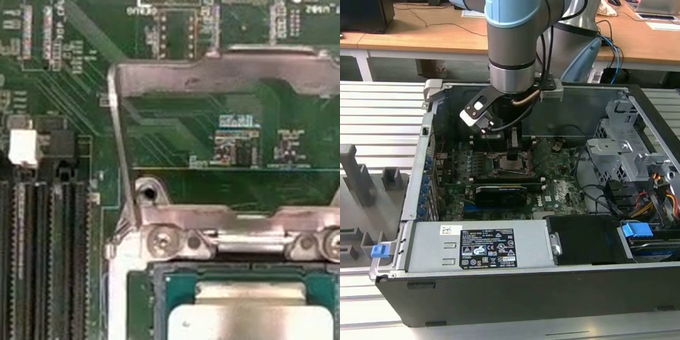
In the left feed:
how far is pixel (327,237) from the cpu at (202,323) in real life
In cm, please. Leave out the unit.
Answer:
3.9
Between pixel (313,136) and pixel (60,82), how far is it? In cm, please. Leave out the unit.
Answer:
7.1
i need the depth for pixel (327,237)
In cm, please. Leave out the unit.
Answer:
17.5
